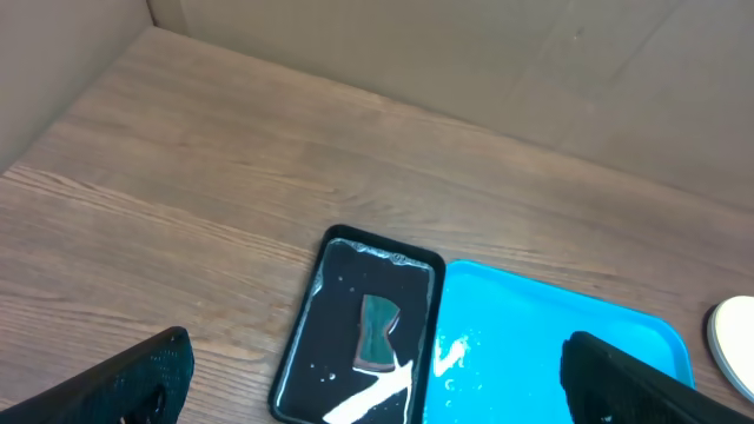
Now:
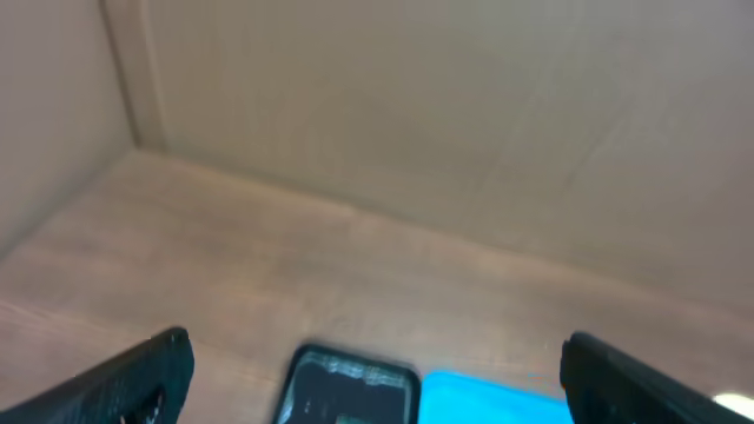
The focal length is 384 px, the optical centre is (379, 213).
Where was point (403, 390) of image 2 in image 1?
[428, 271]
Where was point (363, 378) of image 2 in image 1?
[390, 259]
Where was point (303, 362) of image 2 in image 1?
[333, 242]
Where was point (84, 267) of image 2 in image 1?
[119, 147]
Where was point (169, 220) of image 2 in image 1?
[196, 104]
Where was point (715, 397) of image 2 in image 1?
[729, 296]
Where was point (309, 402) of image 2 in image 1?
[340, 276]
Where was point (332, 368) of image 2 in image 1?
[361, 248]
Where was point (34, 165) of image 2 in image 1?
[55, 38]
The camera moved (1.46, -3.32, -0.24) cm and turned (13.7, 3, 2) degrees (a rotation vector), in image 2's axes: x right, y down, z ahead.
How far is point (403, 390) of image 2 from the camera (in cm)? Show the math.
Match in image 1: (428, 271)
Lens distortion: small
With the camera's turn undone = (428, 271) rotated by (-13.7, -3, -2) degrees = (414, 368)
Disparity in y = 368 - 390 = -22 px
Pixels from centre = 368 - 213 = 155 px
Depth = (focal length * move down - pixels from centre * move ahead) / disparity = (384 * (-3.32) - 155 * (-0.24)) / (-22) = (-1274.88 - (-37.2)) / (-22) = -1237.68 / (-22) = 56.3 cm
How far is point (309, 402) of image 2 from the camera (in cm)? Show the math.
Match in image 1: (340, 276)
Lens distortion: small
With the camera's turn undone = (340, 276) rotated by (-13.7, -3, -2) degrees = (320, 379)
Disparity in y = 379 - 402 = -23 px
Pixels from centre = 379 - 213 = 166 px
Depth = (focal length * move down - pixels from centre * move ahead) / disparity = (384 * (-3.32) - 166 * (-0.24)) / (-23) = (-1274.88 - (-39.84)) / (-23) = -1235.04 / (-23) = 53.7 cm
